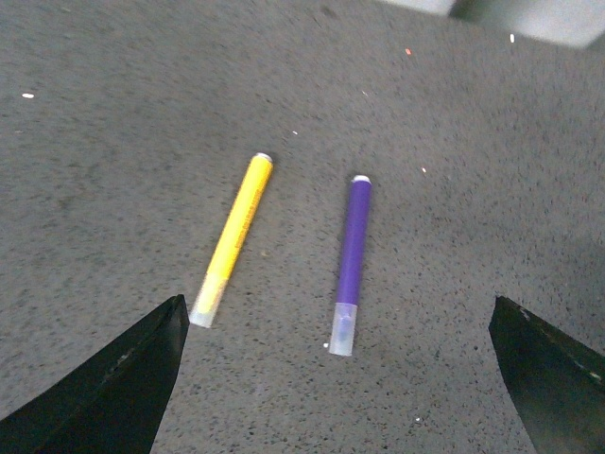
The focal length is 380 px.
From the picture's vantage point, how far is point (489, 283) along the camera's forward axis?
27.4cm

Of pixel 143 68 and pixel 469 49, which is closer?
pixel 143 68

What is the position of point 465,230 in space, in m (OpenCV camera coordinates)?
(0.123, -0.002, 0.283)

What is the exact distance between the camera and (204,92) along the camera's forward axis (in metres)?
0.30

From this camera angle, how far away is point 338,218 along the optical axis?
0.28m

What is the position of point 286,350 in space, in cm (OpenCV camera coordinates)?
(-1.0, 7.8, 25.1)

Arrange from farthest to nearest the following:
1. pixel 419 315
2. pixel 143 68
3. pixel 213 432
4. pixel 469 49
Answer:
1. pixel 469 49
2. pixel 143 68
3. pixel 419 315
4. pixel 213 432

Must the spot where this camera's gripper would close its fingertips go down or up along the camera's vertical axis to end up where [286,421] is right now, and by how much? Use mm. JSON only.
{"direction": "down", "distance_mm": 99}

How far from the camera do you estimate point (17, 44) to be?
295mm

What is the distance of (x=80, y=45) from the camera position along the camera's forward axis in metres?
0.30

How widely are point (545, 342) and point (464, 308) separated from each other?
0.660 ft

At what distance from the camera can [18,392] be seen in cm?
23.3

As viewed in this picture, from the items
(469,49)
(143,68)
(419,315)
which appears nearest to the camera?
(419,315)

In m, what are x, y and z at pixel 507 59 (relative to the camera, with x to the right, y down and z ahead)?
(0.179, -0.152, 0.327)

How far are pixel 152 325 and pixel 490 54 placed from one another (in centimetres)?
36.0

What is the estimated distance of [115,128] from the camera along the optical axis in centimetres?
28.3

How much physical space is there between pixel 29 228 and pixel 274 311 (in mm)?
180

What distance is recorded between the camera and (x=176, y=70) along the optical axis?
0.30 metres

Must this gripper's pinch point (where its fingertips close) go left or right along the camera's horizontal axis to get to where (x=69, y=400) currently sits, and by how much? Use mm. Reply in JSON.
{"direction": "left", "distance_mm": 48}

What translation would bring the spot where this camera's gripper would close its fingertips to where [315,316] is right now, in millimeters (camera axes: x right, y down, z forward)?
(0, 36, 157)

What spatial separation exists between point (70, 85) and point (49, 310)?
0.17 metres

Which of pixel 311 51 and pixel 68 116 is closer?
pixel 68 116

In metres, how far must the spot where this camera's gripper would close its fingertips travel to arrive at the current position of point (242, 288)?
0.17

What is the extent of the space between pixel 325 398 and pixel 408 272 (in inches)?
4.08

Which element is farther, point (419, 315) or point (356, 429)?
point (419, 315)

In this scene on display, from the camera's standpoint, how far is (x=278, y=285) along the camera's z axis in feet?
0.86

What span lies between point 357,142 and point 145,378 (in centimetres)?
25.1
